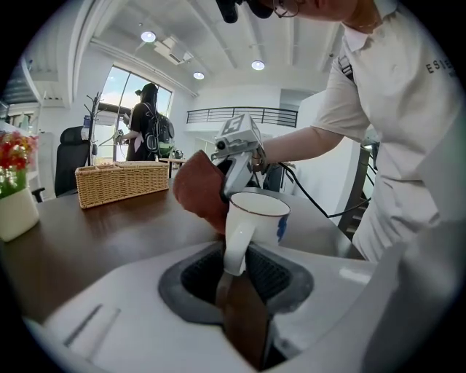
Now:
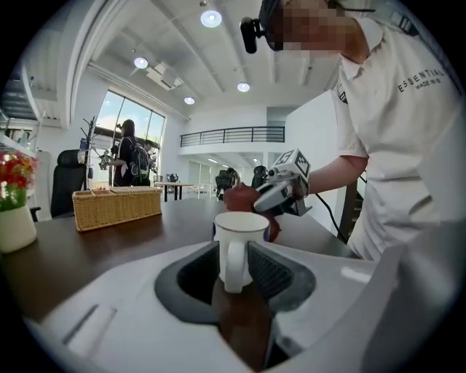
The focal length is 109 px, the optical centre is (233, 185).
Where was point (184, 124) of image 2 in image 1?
[192, 100]
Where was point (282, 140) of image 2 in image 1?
[294, 125]
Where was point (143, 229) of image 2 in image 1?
[149, 205]
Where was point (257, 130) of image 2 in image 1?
[268, 111]
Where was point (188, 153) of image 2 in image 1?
[195, 130]
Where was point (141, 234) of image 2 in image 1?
[148, 209]
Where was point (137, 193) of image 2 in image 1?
[144, 167]
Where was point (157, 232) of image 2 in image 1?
[164, 208]
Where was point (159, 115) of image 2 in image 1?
[166, 90]
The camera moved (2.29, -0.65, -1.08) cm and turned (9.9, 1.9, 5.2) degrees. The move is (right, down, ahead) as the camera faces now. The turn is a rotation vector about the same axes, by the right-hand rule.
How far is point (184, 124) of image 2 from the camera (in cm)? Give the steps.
Same point in image 1: (192, 100)
Lens distortion: too large to triangulate
Estimated depth ≈ 634.0 cm
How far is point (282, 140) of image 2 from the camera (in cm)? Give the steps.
Same point in image 1: (294, 125)
Lens distortion: too large to triangulate
Estimated depth ≈ 463.3 cm
